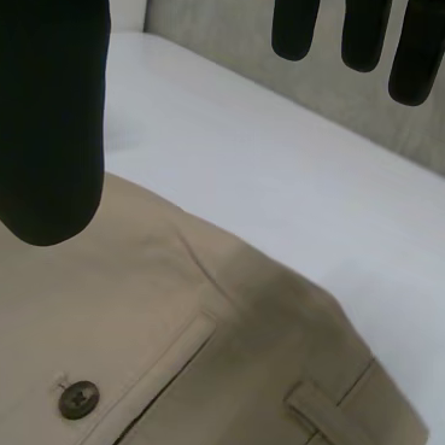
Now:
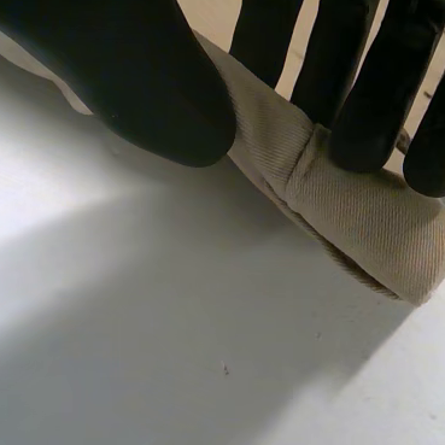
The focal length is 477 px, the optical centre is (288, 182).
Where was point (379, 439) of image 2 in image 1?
out of view
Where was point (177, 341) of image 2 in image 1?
out of view
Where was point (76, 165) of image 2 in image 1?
out of view
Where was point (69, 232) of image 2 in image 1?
out of view
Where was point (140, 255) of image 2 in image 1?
out of view
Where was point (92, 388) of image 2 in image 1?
out of view
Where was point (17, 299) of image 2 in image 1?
out of view
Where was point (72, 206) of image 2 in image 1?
out of view
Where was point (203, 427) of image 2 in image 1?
out of view
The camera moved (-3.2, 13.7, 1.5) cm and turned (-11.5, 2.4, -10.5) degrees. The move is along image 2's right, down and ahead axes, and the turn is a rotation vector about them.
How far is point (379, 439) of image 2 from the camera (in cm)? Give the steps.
In image 1: out of view, so can't triangulate
Depth by eye ≈ 14.2 cm
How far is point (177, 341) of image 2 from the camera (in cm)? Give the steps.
In image 1: out of view, so can't triangulate
Depth by eye ≈ 13.7 cm
